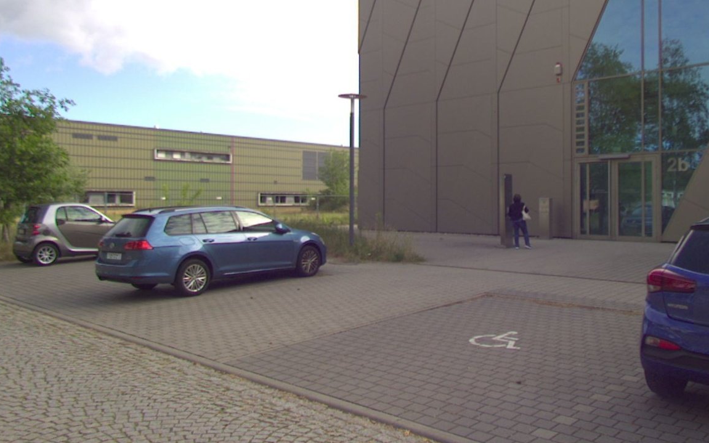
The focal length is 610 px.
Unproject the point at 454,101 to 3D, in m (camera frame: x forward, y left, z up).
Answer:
(22.33, -3.73, 4.33)

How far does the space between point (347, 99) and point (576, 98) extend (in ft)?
25.2

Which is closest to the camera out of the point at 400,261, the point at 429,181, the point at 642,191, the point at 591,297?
the point at 591,297

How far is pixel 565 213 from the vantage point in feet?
62.9

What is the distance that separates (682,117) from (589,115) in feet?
79.4

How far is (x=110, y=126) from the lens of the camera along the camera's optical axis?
73243mm

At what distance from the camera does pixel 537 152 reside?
1988 centimetres

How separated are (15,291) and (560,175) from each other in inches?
596

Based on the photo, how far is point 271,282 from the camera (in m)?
12.2

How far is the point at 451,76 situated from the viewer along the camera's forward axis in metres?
22.4

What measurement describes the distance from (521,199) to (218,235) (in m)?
9.02

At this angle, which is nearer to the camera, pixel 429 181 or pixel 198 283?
pixel 198 283

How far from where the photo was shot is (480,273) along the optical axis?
12306mm

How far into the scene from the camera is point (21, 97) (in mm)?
19721

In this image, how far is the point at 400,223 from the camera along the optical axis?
79.8ft

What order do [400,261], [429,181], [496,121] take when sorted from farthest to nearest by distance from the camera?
1. [429,181]
2. [496,121]
3. [400,261]

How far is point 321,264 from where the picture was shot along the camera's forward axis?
1277 centimetres

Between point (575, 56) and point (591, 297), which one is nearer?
point (591, 297)

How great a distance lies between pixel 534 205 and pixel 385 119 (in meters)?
7.63

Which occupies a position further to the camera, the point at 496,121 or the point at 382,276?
the point at 496,121

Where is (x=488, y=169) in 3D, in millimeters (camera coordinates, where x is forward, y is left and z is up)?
(21330, -4746, 1786)

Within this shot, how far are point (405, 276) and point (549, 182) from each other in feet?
30.9

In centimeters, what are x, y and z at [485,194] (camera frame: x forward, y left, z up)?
(2143, -464, 93)
